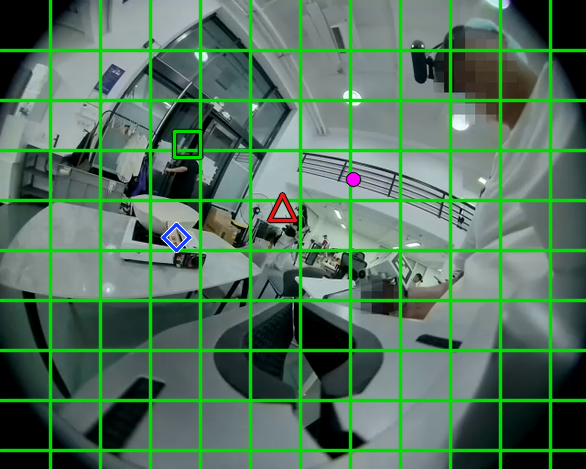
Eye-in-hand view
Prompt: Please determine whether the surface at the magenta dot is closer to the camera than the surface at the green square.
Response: No.

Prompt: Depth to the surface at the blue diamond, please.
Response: 0.28 metres.

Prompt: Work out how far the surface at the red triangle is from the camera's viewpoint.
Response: 4.95 metres.

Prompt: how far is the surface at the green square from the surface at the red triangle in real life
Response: 3.46 metres.

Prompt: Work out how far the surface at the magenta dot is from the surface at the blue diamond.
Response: 4.37 metres.

